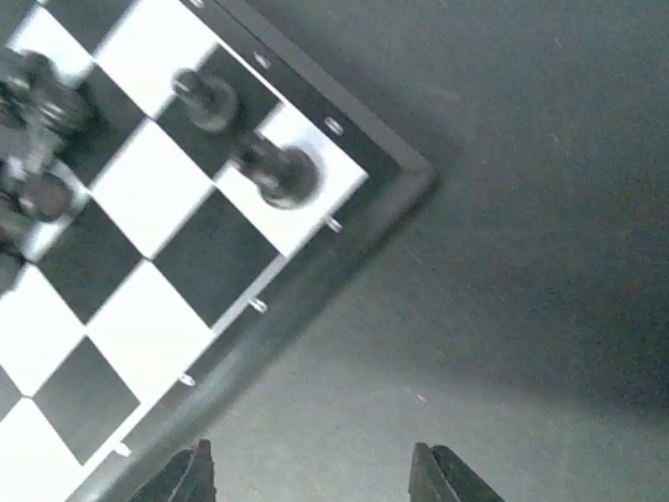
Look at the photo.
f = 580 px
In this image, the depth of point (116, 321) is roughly 17.4 cm.
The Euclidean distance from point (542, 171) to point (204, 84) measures 9.7 cm.
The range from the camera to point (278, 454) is 17.3 cm.
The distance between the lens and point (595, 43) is 16.5 cm.
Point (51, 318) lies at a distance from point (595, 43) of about 18.3 cm.
